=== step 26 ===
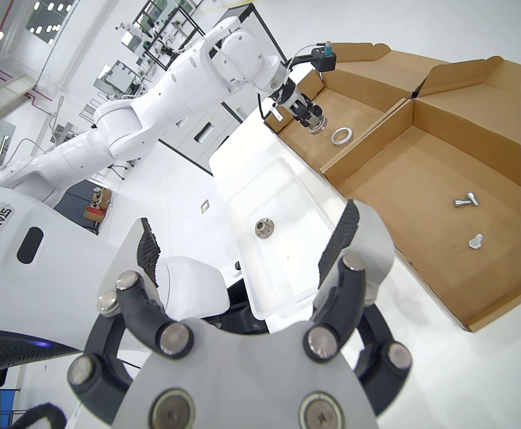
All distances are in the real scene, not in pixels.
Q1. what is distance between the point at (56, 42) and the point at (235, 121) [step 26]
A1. roughly 6676 mm

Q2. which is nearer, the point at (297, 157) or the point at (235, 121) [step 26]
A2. the point at (297, 157)

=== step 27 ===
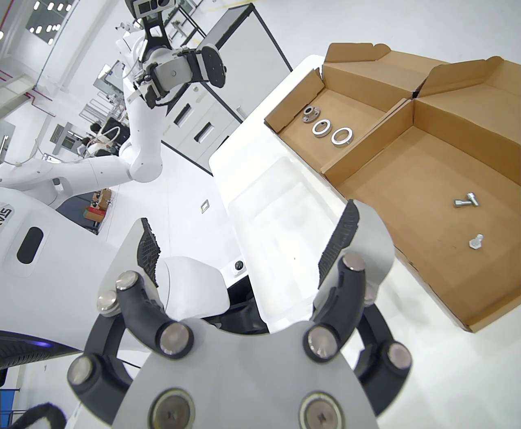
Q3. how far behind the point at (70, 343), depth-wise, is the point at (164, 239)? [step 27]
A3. roughly 2487 mm

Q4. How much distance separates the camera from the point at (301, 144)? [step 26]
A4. roughly 560 mm

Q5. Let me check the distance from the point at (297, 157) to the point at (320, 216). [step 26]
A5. roughly 203 mm

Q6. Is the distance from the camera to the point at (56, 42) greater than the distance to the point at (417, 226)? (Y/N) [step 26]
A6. Y

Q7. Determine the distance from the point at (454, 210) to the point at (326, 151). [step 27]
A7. roughly 290 mm

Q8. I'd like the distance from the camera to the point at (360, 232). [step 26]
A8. roughly 78 mm

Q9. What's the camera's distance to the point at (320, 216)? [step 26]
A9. roughly 435 mm

